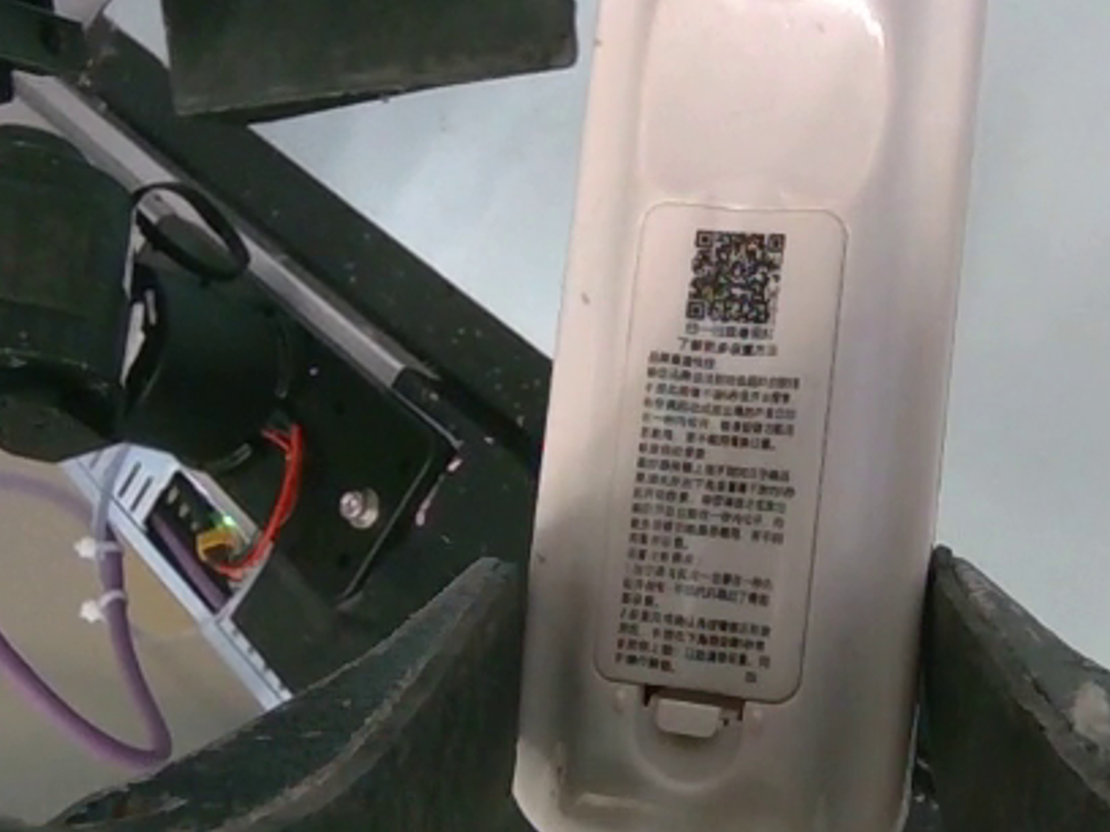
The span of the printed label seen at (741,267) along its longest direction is 5.3 centimetres.
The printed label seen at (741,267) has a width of 2.1 centimetres.
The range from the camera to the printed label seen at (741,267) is 13.2 centimetres.
